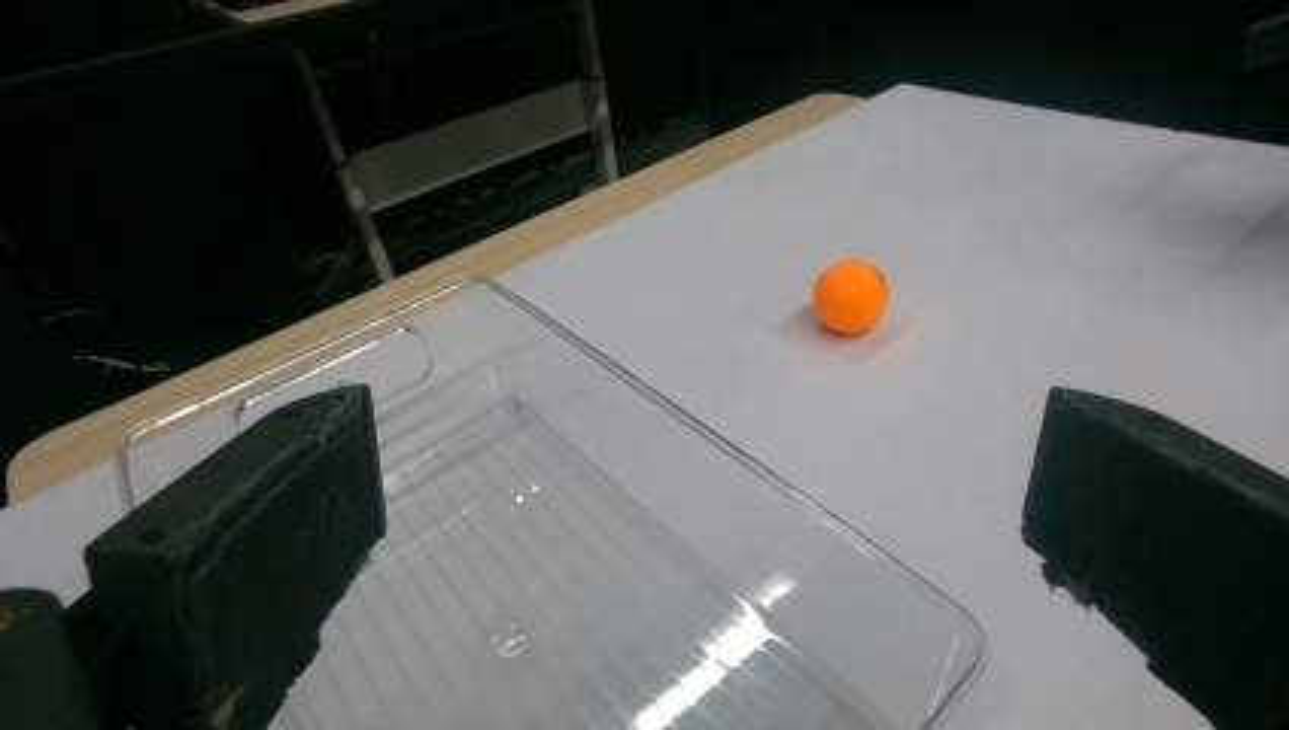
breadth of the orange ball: 39 mm
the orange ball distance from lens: 355 mm
